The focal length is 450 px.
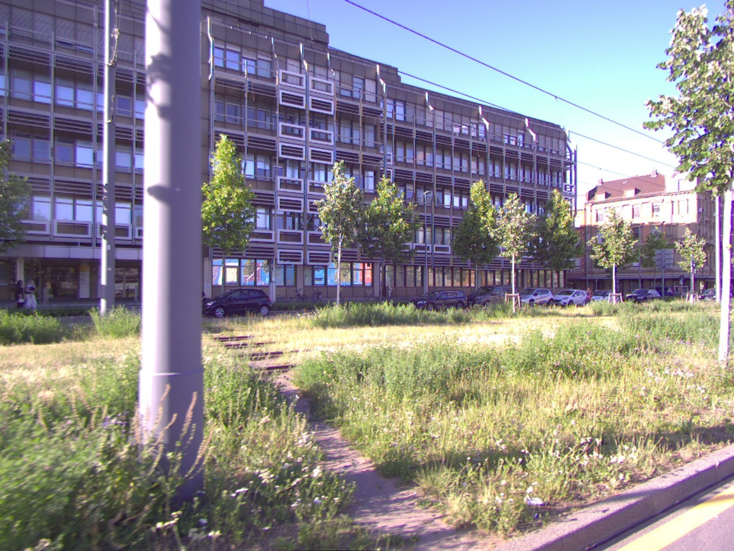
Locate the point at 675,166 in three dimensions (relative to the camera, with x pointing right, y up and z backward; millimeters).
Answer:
(5025, 1713, -7676)

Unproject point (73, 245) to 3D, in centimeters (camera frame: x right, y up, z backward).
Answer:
(-1755, 172, -2610)

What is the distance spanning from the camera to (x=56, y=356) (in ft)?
23.1

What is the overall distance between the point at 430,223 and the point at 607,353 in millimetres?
39609

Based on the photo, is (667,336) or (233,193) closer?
(667,336)

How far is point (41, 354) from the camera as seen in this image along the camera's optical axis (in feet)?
23.1

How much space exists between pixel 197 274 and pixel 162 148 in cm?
75

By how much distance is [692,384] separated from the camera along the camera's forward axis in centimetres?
592

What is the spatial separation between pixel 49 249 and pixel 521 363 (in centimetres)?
2834

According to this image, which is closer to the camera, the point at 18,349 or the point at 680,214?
the point at 18,349

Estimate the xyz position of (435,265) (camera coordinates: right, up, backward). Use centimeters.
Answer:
(725, 108, -4866)

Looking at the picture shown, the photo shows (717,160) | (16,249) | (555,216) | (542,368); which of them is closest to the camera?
(542,368)

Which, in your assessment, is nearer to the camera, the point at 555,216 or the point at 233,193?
the point at 233,193

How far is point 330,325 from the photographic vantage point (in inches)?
496

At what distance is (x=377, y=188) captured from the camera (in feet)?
109

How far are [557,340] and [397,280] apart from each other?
1503 inches

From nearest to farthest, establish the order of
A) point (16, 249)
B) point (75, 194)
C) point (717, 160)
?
1. point (717, 160)
2. point (16, 249)
3. point (75, 194)

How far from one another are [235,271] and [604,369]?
3099 cm

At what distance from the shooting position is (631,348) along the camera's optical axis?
894 cm

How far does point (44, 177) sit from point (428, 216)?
32.6m

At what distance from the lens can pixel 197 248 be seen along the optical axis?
2.71 m

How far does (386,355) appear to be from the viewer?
6.10 meters

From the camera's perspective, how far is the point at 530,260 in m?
54.2
